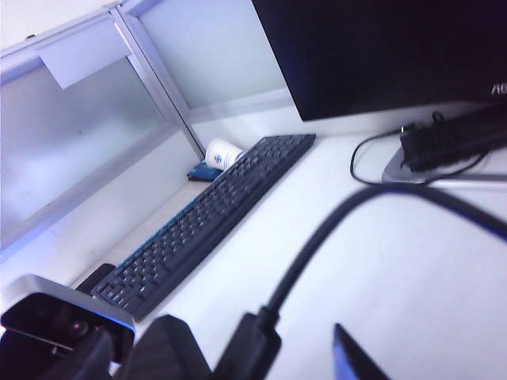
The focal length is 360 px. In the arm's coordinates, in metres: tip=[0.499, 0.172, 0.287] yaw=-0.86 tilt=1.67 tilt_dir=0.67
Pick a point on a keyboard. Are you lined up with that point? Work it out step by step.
Keyboard: at (145, 279)
Where the gripper would land, going straight down: (234, 344)
Error right in the image ≈ -0.243 m
Error up in the image ≈ 0.325 m
Image right, in the arm's axes = (cos(yaw), sin(yaw)) = (cos(-0.86), sin(-0.86)) = (0.652, -0.758)
Image up, in the arm's axes = (-sin(yaw), cos(yaw)) = (0.758, 0.652)
Move = error right × image right + error up × image up = -0.243 × (0.652, -0.758) + 0.325 × (0.758, 0.652) = (0.088, 0.396) m
Goal = tip + move = (0.499, 0.172) + (0.088, 0.396) = (0.587, 0.568) m
Distance to move = √(0.088² + 0.396²) = 0.406 m
Lined up (within 0.02 m)? 0.406 ≥ 0.02, so no
